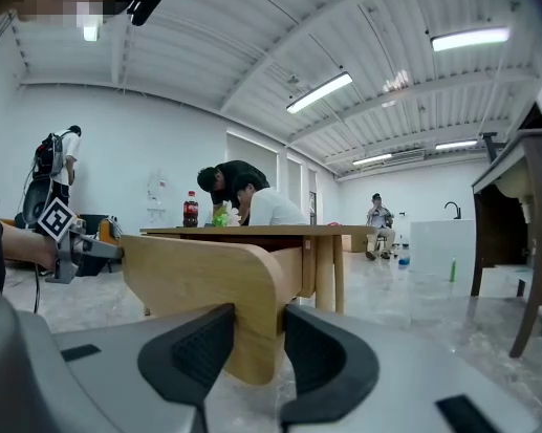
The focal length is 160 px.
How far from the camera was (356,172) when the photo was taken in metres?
5.402

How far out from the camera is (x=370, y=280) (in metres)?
1.295

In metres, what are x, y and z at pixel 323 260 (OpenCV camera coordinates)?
(0.098, 0.081, 0.280)

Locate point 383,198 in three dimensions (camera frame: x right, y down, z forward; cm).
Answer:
(372.4, -63.6, 469.2)

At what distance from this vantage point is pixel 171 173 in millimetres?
2195

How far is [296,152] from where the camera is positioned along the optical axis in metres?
4.496

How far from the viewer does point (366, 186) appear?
5.133 m

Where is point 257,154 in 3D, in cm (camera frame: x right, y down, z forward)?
(-31.4, -147.7, 364.7)

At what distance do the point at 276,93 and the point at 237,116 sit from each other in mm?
905

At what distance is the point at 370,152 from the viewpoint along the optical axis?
13.520 ft

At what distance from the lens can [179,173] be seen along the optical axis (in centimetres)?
228.7

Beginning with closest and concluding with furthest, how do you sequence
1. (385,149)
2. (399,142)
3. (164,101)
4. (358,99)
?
(164,101), (358,99), (399,142), (385,149)

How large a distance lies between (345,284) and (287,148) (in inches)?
152.25

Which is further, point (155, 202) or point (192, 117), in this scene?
point (192, 117)

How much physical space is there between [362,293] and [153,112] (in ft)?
11.907

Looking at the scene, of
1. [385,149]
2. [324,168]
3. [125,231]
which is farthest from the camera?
[324,168]

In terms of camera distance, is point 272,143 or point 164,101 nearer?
point 164,101

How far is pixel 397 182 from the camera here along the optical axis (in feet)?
14.323

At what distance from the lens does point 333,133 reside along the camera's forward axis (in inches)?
147.34

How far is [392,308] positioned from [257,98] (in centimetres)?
349.8

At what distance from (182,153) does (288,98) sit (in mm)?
2178

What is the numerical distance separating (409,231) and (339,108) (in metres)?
4.086

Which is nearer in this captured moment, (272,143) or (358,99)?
(358,99)
